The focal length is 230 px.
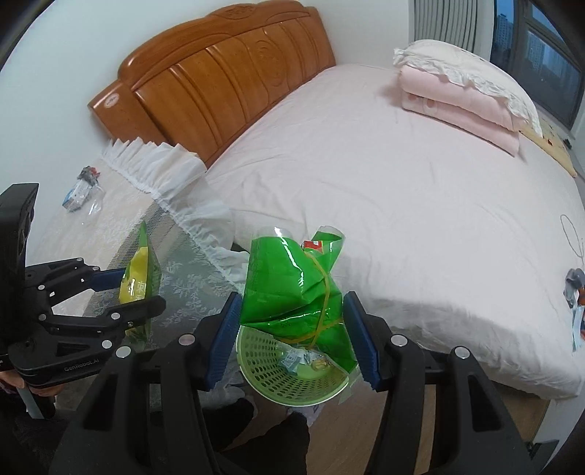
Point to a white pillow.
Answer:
(472, 73)

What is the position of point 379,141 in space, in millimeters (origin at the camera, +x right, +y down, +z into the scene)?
(322, -365, 729)

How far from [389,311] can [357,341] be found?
18.52 inches

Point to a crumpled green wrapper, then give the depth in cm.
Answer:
(292, 288), 11.7 cm

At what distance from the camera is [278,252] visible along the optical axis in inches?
4.92

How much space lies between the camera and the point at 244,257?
0.46 metres

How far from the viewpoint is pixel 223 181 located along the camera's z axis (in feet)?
2.46

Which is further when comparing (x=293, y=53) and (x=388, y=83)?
(x=388, y=83)

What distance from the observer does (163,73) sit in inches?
20.41

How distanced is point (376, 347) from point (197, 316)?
433mm

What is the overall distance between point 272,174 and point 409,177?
44.6cm

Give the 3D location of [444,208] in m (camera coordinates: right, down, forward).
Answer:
(0.447, -0.096, 0.547)

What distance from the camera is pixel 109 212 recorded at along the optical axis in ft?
1.04

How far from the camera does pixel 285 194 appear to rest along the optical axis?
663mm

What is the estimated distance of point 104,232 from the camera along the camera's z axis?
0.956ft

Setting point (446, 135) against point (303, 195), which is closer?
point (303, 195)

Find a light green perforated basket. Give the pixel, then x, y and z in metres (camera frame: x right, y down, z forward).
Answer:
[292,380], at (0.003, 0.404, 0.562)

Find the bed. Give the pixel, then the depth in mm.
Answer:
(402, 205), 576 mm

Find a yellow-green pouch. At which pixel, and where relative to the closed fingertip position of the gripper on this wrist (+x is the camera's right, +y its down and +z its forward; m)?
(141, 278), offset (-0.124, -0.006, 0.023)

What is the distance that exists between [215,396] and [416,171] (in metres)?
0.99

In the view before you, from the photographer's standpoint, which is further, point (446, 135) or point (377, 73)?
point (377, 73)

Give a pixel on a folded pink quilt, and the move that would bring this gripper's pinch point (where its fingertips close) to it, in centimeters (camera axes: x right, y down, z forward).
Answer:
(461,103), offset (71.3, -61.3, 47.9)

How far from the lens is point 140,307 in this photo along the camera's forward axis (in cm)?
13.1
